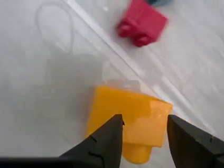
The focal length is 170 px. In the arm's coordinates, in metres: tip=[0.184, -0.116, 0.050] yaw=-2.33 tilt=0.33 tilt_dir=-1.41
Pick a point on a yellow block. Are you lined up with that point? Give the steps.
Yellow block: pixel (132, 124)
Where the gripper would land: (133, 115)
Gap right in the picture ~ -0.001 m
Gap up in the picture ~ -0.006 m
Picture right, in the arm's axes = (cos(yaw), sin(yaw)) = (cos(-2.33), sin(-2.33)) = (-0.688, -0.725)
Picture up, in the arm's axes = (-sin(yaw), cos(yaw)) = (0.725, -0.688)
Move = gap right * picture right + gap up * picture up = -0.001 * (-0.688, -0.725) + (-0.006) * (0.725, -0.688) = (-0.004, 0.005) m
Goal = tip + move = (0.184, -0.116) + (-0.004, 0.005) = (0.180, -0.111) m
Length of the move = sqrt((-0.004)**2 + 0.005**2) = 0.006 m
Lined up (within 0.02 m)? 0.006 < 0.02, so yes
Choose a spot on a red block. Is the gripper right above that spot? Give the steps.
Red block: pixel (142, 22)
Where the gripper would land: (133, 115)
Gap right in the picture ~ 0.007 m
Gap up in the picture ~ 0.070 m
Picture right, in the arm's axes = (cos(yaw), sin(yaw)) = (cos(-2.33), sin(-2.33)) = (-0.688, -0.725)
Picture up, in the arm's axes = (-sin(yaw), cos(yaw)) = (0.725, -0.688)
Move = gap right * picture right + gap up * picture up = 0.007 * (-0.688, -0.725) + 0.070 * (0.725, -0.688) = (0.046, -0.053) m
Goal = tip + move = (0.184, -0.116) + (0.046, -0.053) = (0.230, -0.169) m
Length of the move = sqrt(0.046**2 + (-0.053)**2) = 0.070 m
Lined up (within 0.02 m)? 0.070 >= 0.02, so no
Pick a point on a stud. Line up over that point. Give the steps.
Stud: pixel (137, 153)
Where the gripper would land: (133, 115)
Gap right in the picture ~ 0.004 m
Gap up in the picture ~ -0.032 m
Picture right, in the arm's axes = (cos(yaw), sin(yaw)) = (cos(-2.33), sin(-2.33)) = (-0.688, -0.725)
Picture up, in the arm's axes = (-sin(yaw), cos(yaw)) = (0.725, -0.688)
Move = gap right * picture right + gap up * picture up = 0.004 * (-0.688, -0.725) + (-0.032) * (0.725, -0.688) = (-0.026, 0.019) m
Goal = tip + move = (0.184, -0.116) + (-0.026, 0.019) = (0.158, -0.097) m
Length of the move = sqrt((-0.026)**2 + 0.019**2) = 0.032 m
Lined up before moving (within 0.02 m)? 0.032 >= 0.02, so no
